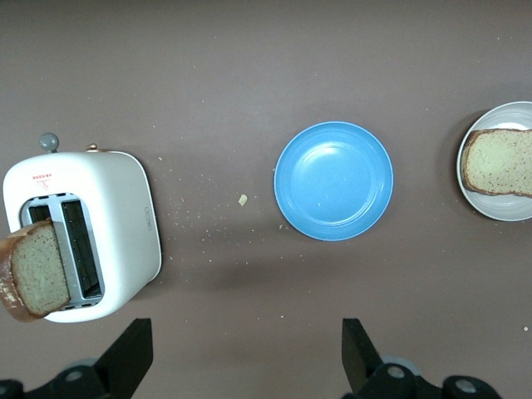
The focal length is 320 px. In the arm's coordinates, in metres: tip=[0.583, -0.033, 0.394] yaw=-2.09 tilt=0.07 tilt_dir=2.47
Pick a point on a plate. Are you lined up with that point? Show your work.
Plate: pixel (333, 180)
Going straight down, the gripper lands at: (265, 203)
Error right in the image ≈ 0.117 m
Error up in the image ≈ 0.037 m
Image right, in the arm's axes = (cos(yaw), sin(yaw)) = (cos(-2.09), sin(-2.09)) = (-0.496, -0.868)
Image up, in the arm's axes = (-sin(yaw), cos(yaw)) = (0.868, -0.496)
Move = error right × image right + error up × image up = 0.117 × (-0.496, -0.868) + 0.037 × (0.868, -0.496) = (-0.026, -0.120) m
Goal = tip + move = (0.583, -0.033) + (-0.026, -0.120) = (0.557, -0.153) m
Distance to move = √((-0.026)² + (-0.120)²) = 0.123 m
Lined up (within 0.02 m)? 0.123 ≥ 0.02, so no
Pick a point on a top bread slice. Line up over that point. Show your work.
Top bread slice: pixel (34, 288)
Going straight down, the gripper lands at: (265, 203)
Error right in the image ≈ -0.259 m
Error up in the image ≈ -0.059 m
Image right, in the arm's axes = (cos(yaw), sin(yaw)) = (cos(-2.09), sin(-2.09)) = (-0.496, -0.868)
Image up, in the arm's axes = (-sin(yaw), cos(yaw)) = (0.868, -0.496)
Move = error right × image right + error up × image up = -0.259 × (-0.496, -0.868) + (-0.059) × (0.868, -0.496) = (0.077, 0.254) m
Goal = tip + move = (0.583, -0.033) + (0.077, 0.254) = (0.660, 0.221) m
Distance to move = √(0.077² + 0.254²) = 0.265 m
Lined up to begin with (within 0.02 m)? 0.265 ≥ 0.02, so no
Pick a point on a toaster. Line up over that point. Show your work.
Toaster: pixel (93, 191)
Going straight down, the gripper lands at: (265, 203)
Error right in the image ≈ -0.209 m
Error up in the image ≈ 0.044 m
Image right, in the arm's axes = (cos(yaw), sin(yaw)) = (cos(-2.09), sin(-2.09)) = (-0.496, -0.868)
Image up, in the arm's axes = (-sin(yaw), cos(yaw)) = (0.868, -0.496)
Move = error right × image right + error up × image up = -0.209 × (-0.496, -0.868) + 0.044 × (0.868, -0.496) = (0.142, 0.160) m
Goal = tip + move = (0.583, -0.033) + (0.142, 0.160) = (0.725, 0.127) m
Distance to move = √(0.142² + 0.160²) = 0.214 m
Lined up to begin with (within 0.02 m)? 0.214 ≥ 0.02, so no
